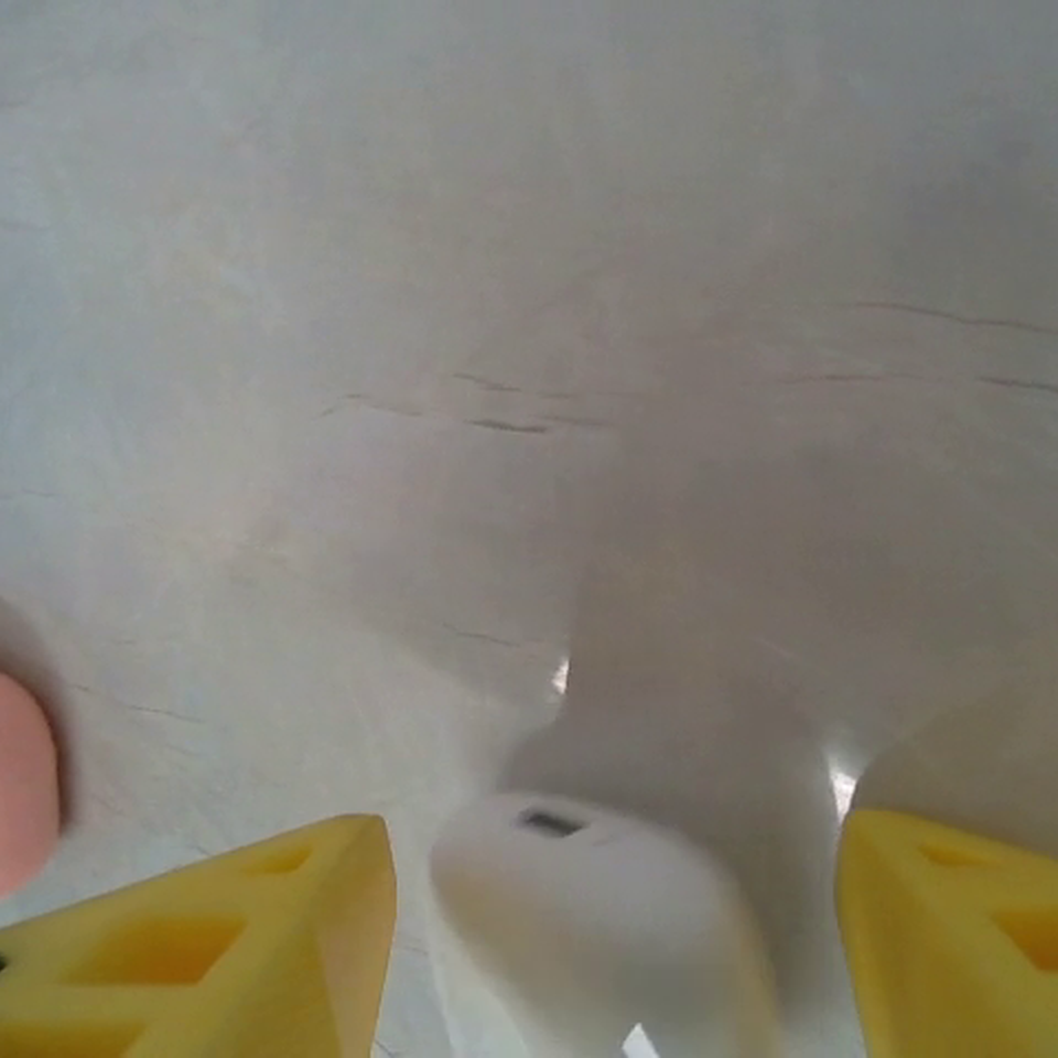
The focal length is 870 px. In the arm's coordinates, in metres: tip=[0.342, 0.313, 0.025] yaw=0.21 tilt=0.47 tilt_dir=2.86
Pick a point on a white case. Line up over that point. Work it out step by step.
White case: pixel (598, 915)
Going straight down, the gripper lands at: (612, 858)
Gap right in the picture: about 0.001 m
Gap up in the picture: about -0.003 m
Picture right, in the arm's axes = (cos(yaw), sin(yaw)) = (cos(0.21), sin(0.21)) = (0.978, 0.208)
Picture up, in the arm's axes = (-sin(yaw), cos(yaw)) = (-0.208, 0.978)
Move = gap right * picture right + gap up * picture up = 0.001 * (0.978, 0.208) + (-0.003) * (-0.208, 0.978) = (0.002, -0.003) m
Target = tip + move = (0.342, 0.313) + (0.002, -0.003) = (0.344, 0.310) m
Distance to move = sqrt(0.002^2 + (-0.003)^2) = 0.004 m
Already lined up (within 0.02 m)? 0.004 < 0.02, so yes
